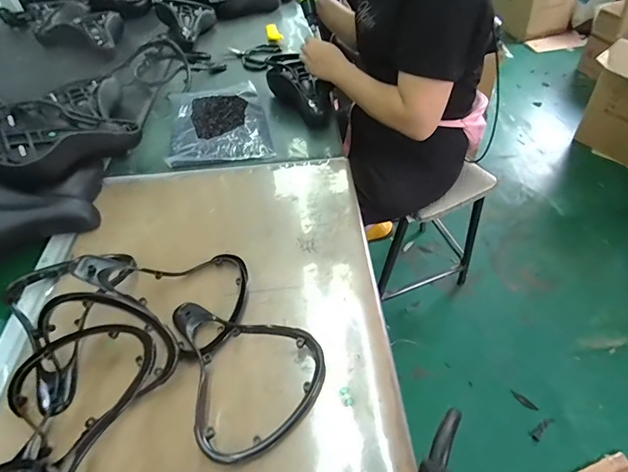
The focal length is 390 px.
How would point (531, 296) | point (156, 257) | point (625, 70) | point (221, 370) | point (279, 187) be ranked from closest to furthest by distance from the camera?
point (221, 370) → point (156, 257) → point (279, 187) → point (531, 296) → point (625, 70)

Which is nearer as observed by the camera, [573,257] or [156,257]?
[156,257]

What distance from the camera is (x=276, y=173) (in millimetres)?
810

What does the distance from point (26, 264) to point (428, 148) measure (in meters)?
0.834

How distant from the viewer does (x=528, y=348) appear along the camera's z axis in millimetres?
1263

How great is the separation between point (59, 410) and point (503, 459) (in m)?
1.086

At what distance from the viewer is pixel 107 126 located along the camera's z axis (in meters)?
0.791

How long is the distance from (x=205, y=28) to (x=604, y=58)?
5.864 feet

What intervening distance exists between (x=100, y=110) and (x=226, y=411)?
690mm

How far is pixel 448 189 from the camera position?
3.419ft

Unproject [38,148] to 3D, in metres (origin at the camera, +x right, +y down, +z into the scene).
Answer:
(-0.477, -0.154, 0.717)

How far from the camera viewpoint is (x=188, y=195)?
0.782 metres

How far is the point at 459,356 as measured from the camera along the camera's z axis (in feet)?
4.185

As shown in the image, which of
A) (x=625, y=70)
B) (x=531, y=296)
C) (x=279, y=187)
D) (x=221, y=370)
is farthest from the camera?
(x=625, y=70)

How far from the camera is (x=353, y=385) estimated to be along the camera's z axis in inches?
20.28

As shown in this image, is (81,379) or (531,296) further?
(531,296)

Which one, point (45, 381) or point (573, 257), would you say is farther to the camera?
point (573, 257)

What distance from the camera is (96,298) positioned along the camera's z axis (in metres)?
0.523

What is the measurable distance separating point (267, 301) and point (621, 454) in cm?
112.7

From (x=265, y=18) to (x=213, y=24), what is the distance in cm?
18.7

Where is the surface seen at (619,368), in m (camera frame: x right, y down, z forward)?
(0.975, 0.421, 1.203)

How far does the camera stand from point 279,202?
0.745 metres

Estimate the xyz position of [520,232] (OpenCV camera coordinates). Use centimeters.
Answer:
(87.4, -1.7, 159.9)
